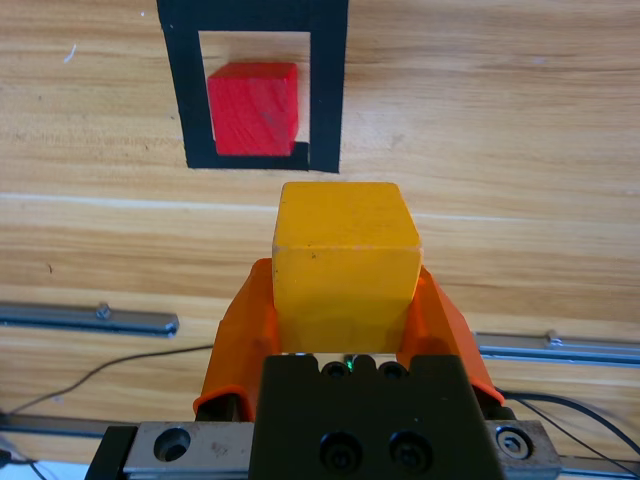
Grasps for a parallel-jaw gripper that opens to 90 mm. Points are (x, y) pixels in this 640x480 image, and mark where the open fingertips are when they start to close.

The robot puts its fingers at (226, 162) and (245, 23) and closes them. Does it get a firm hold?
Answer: Yes

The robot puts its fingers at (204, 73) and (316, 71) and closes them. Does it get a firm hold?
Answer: Yes

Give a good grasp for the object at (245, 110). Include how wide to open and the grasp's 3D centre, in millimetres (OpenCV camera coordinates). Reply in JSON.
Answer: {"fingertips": [[253, 171], [268, 16]], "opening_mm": 87, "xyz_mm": [-34, -83, 222]}

